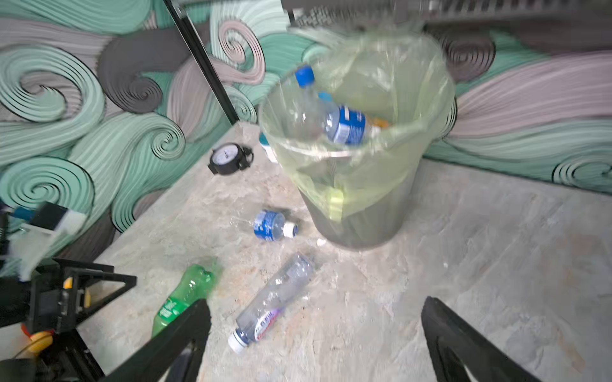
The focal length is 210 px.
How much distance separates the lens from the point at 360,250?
45.0cm

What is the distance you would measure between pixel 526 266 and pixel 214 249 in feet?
2.094

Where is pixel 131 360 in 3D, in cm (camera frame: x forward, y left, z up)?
(6.1, 5.2, -4.6)

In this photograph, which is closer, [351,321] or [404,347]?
[404,347]

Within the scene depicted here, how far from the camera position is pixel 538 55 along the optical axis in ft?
1.188

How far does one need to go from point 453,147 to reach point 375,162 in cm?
42.5

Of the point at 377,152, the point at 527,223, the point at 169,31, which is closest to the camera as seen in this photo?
the point at 377,152

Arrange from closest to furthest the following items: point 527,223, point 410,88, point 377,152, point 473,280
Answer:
point 377,152, point 410,88, point 473,280, point 527,223

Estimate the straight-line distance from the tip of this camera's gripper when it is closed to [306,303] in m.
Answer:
0.357

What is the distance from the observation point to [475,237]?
42.3 cm

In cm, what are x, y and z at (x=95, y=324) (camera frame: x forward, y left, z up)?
(47.6, 48.5, -28.3)

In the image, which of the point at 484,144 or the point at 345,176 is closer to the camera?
the point at 345,176

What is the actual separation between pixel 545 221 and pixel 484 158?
172mm

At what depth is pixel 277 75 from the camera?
0.660 metres

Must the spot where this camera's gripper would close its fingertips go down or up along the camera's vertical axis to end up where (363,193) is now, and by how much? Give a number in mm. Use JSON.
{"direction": "up", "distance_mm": 44}

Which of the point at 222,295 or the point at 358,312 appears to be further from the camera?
the point at 222,295

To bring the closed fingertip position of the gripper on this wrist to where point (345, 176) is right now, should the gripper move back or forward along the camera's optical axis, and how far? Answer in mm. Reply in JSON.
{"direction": "forward", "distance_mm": 158}

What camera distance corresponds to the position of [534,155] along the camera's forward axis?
0.467 metres

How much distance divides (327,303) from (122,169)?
68.5cm

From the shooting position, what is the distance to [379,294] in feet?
1.304

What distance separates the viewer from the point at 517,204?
44.5 centimetres

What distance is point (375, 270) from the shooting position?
42.5 cm

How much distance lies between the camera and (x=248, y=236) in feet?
1.750

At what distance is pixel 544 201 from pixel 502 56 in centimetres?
28.5

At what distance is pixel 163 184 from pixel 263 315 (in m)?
0.614

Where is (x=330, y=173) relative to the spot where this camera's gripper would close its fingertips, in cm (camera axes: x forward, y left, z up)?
(15.9, -2.1, 6.6)

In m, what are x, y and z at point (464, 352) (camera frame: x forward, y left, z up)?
(0.068, -0.048, -0.049)
